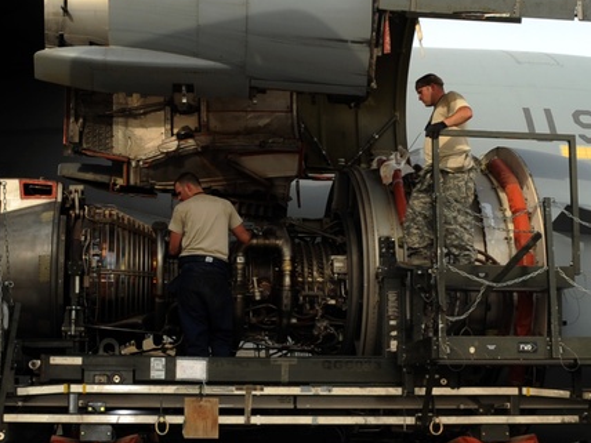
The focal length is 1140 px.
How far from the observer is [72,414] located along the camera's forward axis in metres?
7.39

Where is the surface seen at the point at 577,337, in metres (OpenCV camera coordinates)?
(1.92, 0.79, 7.83)

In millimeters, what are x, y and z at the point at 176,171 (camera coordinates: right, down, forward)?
(-969, -402, 9198)

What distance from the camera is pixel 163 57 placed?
8171 mm

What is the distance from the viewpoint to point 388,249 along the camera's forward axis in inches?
322

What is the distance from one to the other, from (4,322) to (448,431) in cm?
319

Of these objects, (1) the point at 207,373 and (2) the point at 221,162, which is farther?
(2) the point at 221,162

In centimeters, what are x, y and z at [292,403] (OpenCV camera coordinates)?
(-2, 123, 763)

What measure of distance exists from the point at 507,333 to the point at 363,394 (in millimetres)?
1248

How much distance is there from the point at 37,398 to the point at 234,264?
6.10 ft

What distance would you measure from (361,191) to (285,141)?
96 cm

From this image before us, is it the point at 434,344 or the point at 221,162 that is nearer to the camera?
the point at 434,344

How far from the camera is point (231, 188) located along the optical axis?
31.0 ft

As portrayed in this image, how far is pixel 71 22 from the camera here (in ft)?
26.6

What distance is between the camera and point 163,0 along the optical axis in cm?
811

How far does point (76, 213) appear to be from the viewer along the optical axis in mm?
8279

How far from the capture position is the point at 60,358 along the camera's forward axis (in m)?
7.46

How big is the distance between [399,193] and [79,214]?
7.78 feet

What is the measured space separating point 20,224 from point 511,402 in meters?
3.67

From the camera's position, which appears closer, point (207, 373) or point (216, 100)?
point (207, 373)

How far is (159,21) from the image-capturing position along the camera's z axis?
811 cm
